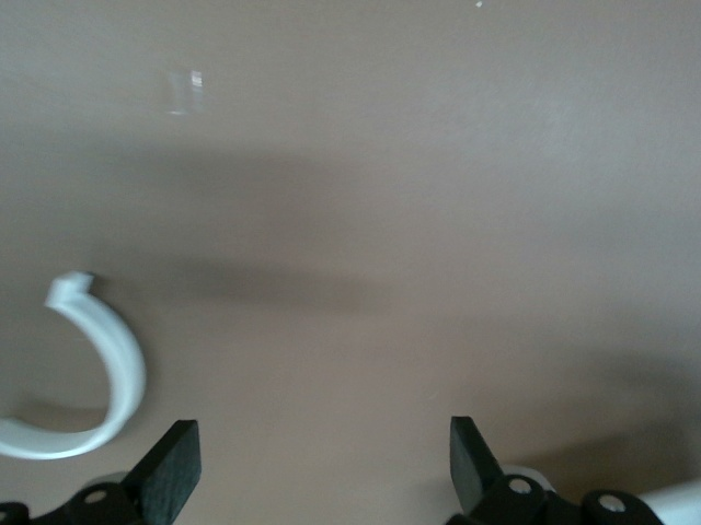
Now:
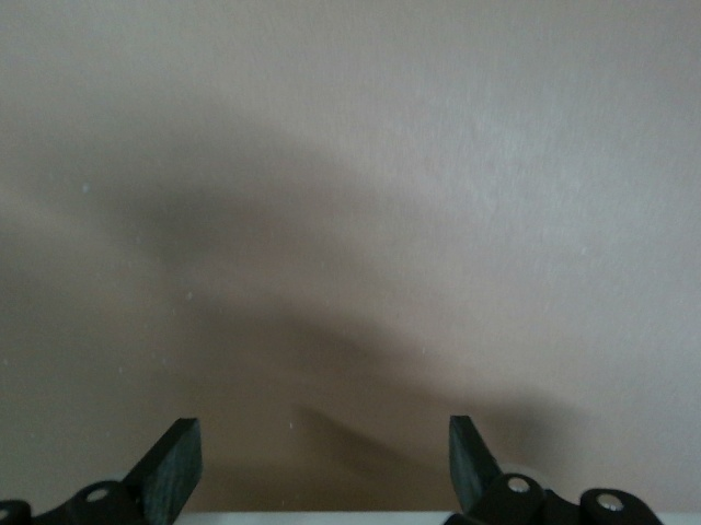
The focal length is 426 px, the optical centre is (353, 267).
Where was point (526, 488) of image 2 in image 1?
on the gripper
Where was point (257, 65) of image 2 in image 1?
[506, 311]
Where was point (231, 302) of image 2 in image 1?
[515, 413]
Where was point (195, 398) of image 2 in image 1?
[506, 461]
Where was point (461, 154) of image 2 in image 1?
[613, 315]
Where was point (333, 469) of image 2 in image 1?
[584, 472]
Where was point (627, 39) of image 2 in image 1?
[680, 242]
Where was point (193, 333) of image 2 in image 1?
[499, 432]
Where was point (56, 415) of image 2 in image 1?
[437, 490]
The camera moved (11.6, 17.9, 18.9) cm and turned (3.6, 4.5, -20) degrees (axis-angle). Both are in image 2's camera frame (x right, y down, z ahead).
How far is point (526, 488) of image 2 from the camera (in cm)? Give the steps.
Same point in image 1: it moves with the camera, so can't triangulate
Depth by eye ≈ 10.2 cm
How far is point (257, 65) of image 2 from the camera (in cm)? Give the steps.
Same point in image 1: (506, 311)
Lens distortion: small
Corrected for the turn = (506, 311) rotated by (-3.6, -4.5, 20) degrees = (443, 380)
Shift in y = 380 - 65 = 315 px
Pixels from centre = 380 - 267 = 113 px
Depth = (focal length · move down - pixels from centre · move ahead) / shift = (426 · 17.9 - 113 · 18.9) / 315 = (7625.4 - 2135.7) / 315 = 5489.7 / 315 = 17.4 cm
